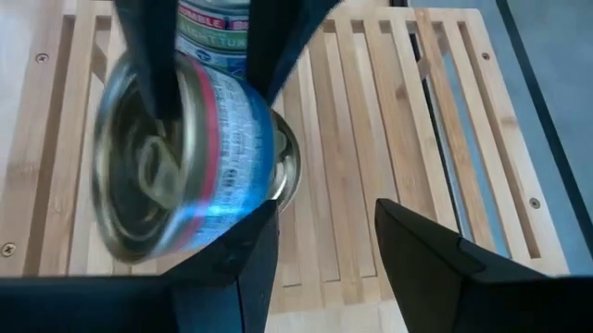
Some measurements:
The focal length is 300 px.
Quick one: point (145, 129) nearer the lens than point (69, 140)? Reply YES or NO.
YES
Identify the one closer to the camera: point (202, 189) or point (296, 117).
point (202, 189)
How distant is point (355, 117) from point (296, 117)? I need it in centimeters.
4.9cm
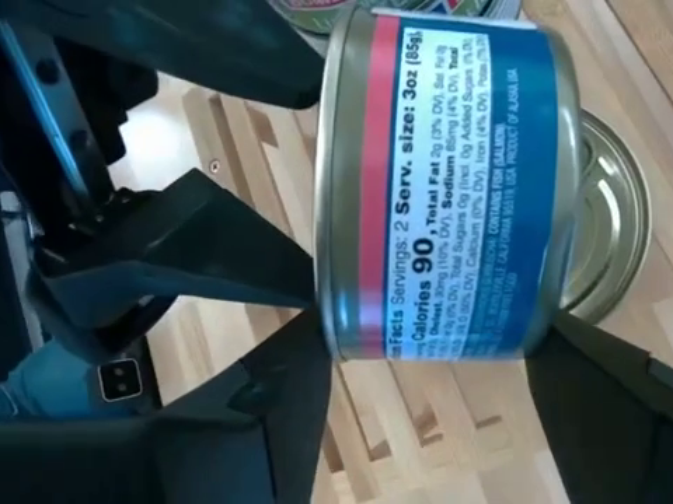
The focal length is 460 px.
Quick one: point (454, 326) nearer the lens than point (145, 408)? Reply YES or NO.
YES
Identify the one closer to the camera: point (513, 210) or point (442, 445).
point (513, 210)
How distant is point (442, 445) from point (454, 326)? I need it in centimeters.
13.5cm
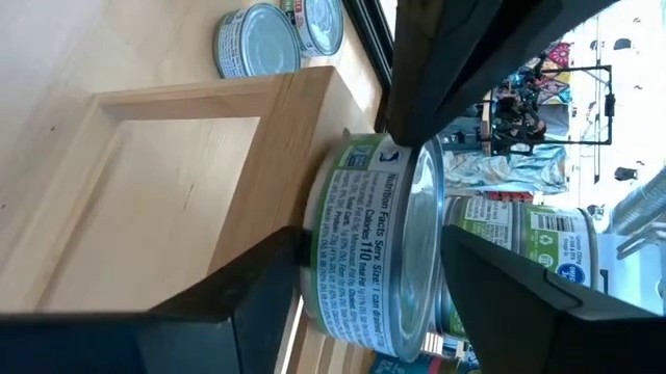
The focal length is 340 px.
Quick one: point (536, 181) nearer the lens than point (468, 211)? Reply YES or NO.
NO
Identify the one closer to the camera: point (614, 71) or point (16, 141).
point (16, 141)
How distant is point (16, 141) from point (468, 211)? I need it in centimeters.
24.5cm
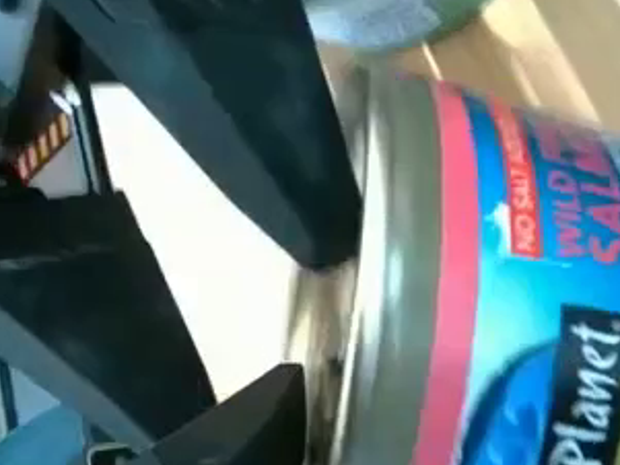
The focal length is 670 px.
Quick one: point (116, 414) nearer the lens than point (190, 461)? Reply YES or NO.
NO
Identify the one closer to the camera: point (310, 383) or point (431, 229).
point (431, 229)
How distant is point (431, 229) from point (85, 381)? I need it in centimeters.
7.6cm
